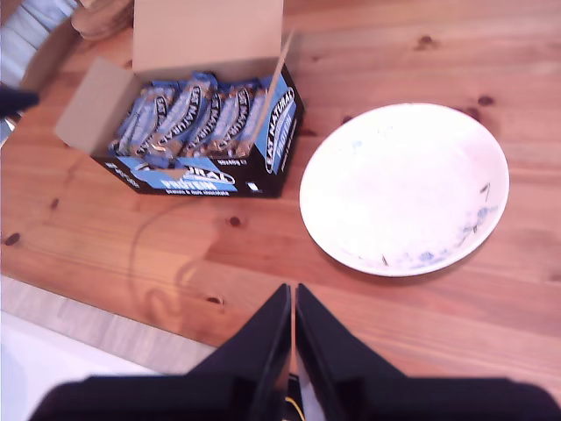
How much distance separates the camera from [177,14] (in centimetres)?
51.8

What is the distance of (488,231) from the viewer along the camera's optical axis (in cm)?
32.9

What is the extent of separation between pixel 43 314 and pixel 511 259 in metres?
0.55

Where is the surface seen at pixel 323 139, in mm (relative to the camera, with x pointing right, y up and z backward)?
(47, 91, -492)

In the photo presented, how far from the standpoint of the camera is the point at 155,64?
0.53 meters

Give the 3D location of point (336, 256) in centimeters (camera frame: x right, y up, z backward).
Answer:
(4.7, -4.1, -37.3)

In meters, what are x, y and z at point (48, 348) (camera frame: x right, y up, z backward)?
(-0.294, -0.168, -0.493)

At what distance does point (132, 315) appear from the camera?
47.0 cm

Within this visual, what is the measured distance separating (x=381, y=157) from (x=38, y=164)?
0.60 meters

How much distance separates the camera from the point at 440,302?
0.35 metres

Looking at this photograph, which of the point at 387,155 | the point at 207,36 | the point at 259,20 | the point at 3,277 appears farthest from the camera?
the point at 3,277

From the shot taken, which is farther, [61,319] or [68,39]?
[68,39]

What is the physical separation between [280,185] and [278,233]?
6.0 cm

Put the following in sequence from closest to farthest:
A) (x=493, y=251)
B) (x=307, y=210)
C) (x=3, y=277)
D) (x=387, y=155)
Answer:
(x=493, y=251), (x=307, y=210), (x=387, y=155), (x=3, y=277)

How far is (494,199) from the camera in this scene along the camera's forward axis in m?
0.35

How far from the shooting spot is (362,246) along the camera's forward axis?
394mm

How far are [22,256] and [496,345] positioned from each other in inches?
24.80

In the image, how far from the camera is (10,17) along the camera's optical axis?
0.85m

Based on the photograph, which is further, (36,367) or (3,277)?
(3,277)

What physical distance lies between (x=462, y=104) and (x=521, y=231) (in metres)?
0.16

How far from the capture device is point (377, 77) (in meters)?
0.51

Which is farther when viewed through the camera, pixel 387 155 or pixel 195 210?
pixel 195 210

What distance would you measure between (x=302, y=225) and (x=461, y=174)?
0.17 metres
